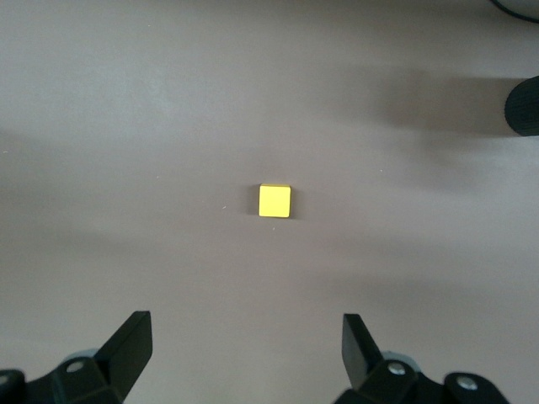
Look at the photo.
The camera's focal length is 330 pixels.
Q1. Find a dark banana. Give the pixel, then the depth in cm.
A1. I don't see the dark banana anywhere in the frame.

Q2. With a tolerance of 5 centimetres, is the gripper pointed at the yellow block near column 274, row 201? True or false?
A2. True

